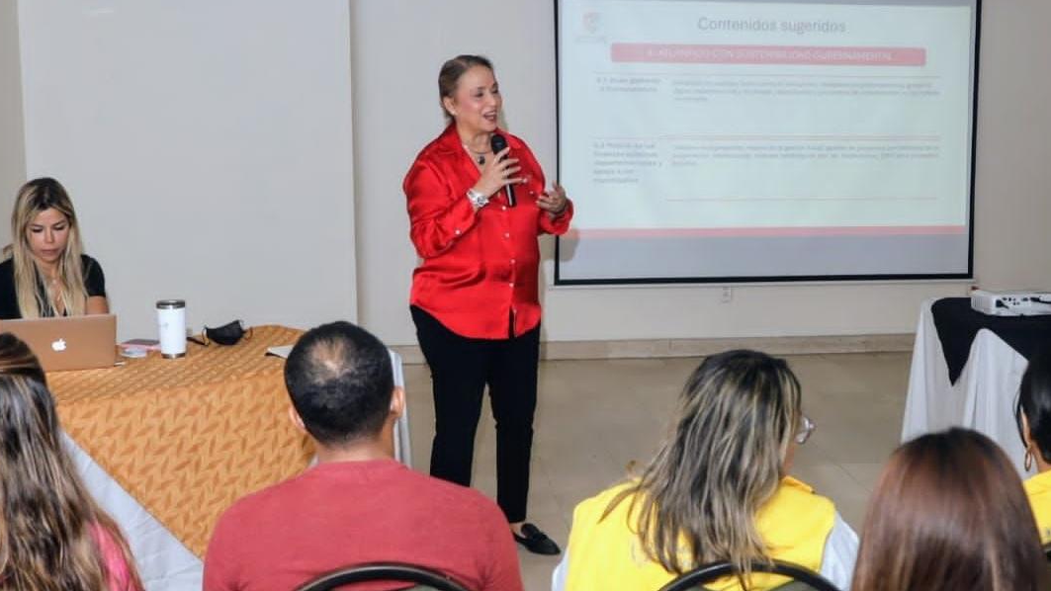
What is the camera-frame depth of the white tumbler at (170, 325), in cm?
362.7
